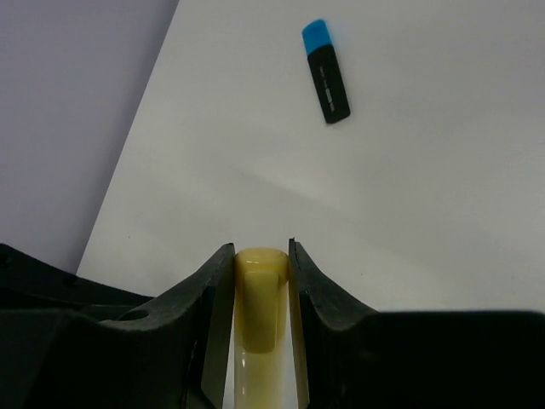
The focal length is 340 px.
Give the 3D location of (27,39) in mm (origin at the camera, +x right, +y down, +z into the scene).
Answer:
(-302, -205, 408)

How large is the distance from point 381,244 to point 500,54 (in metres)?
0.158

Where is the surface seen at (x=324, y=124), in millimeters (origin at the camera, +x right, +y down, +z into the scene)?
(46, -75, 308)

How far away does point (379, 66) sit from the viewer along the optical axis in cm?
28.6

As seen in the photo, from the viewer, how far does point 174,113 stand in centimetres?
44.9

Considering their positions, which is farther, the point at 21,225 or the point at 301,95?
the point at 21,225

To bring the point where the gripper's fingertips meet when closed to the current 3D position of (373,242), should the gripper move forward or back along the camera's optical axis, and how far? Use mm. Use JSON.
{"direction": "forward", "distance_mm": 112}

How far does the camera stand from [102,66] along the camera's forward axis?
47.7cm

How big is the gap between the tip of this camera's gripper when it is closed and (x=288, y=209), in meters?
0.166

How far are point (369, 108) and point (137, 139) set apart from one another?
1.145 ft

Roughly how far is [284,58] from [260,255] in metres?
0.277

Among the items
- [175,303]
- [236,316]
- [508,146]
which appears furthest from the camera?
[508,146]

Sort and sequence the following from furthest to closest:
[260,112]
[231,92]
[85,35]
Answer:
[85,35], [231,92], [260,112]

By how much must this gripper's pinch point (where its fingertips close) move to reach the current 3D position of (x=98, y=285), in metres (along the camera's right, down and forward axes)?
(-0.085, 0.021, 0.022)

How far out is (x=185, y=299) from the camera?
8.5 centimetres

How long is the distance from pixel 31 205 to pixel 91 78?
20.0 cm

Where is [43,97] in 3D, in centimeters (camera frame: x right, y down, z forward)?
(-30.5, -14.4, 43.9)

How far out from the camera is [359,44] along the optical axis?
302mm

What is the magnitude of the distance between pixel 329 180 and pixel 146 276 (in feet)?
0.871

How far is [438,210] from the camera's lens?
9.39 inches

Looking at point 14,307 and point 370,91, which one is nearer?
point 14,307

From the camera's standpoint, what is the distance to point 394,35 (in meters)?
0.283

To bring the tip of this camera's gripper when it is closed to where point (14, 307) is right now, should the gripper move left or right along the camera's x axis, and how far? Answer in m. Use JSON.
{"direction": "left", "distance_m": 0.119}

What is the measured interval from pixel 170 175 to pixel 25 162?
0.207m

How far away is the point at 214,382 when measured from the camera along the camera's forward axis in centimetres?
8.9

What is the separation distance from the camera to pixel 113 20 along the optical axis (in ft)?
1.531

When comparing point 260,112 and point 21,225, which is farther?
point 21,225
